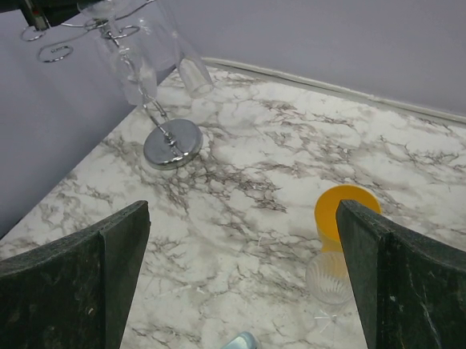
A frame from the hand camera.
After going 20 centimetres forward, am I still short of the yellow cup?
A. No
B. Yes
A. No
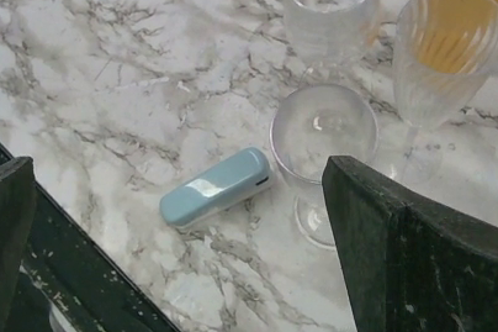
After going 8 centimetres forward, am I still short of the blue case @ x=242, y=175?
A. Yes
B. No
A. Yes
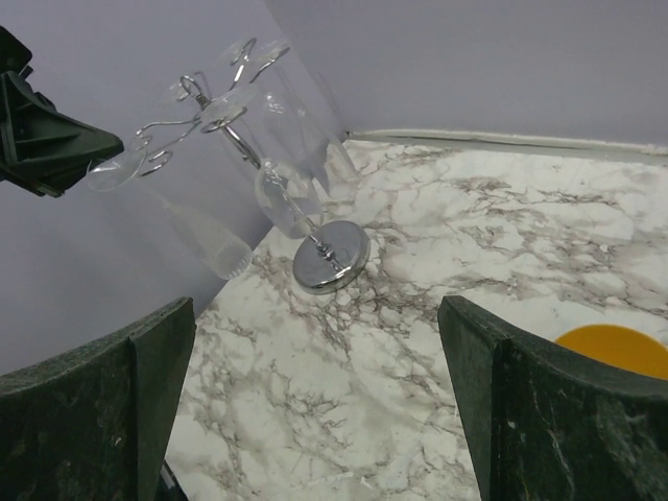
After going 7 centimetres forward, am I still short of the yellow cup?
A. No
B. Yes
A. No
